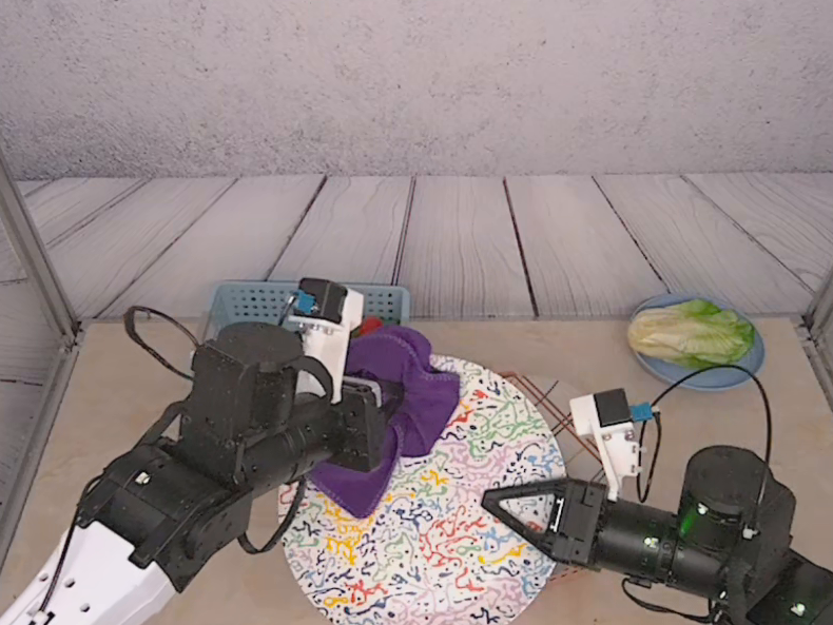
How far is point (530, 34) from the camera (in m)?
0.94
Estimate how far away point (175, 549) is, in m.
0.47
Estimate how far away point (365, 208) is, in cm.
111.9
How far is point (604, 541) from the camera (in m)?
0.61
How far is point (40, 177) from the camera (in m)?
1.08
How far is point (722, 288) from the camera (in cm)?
123.7
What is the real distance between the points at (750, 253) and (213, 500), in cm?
98.0
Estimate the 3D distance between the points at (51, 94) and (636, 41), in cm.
71.8
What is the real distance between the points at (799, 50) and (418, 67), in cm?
45.4
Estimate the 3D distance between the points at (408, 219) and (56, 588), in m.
0.79
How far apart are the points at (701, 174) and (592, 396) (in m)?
0.58
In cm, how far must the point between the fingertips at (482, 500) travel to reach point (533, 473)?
4.8
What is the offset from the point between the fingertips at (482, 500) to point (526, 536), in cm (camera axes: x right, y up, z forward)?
3.2, -2.4, -3.5
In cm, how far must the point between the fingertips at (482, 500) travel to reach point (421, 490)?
5.5
